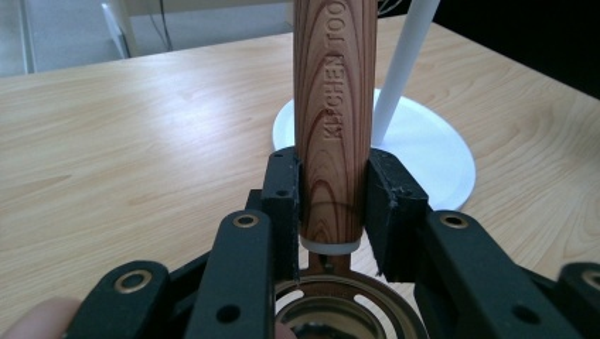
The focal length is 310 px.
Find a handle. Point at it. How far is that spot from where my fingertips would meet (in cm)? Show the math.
Where the fingertips would meet: at (326, 189), depth ≈ 11.4 cm
Handle: at (336, 23), depth ≈ 8.8 cm
Ahead = object depth − fingertip depth = 8.8 − 11.4 = -2.6 cm
Right of the fingertips ≈ 0.1 cm
Down from the fingertips ≈ -5.0 cm
Distance = √(ahead² + right² + down²) = √((-2.6)² + 0.1² + (-5.0)²) = 5.6 cm
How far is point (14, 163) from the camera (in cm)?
26.4
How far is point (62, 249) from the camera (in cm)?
21.6
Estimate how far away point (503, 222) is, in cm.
27.8
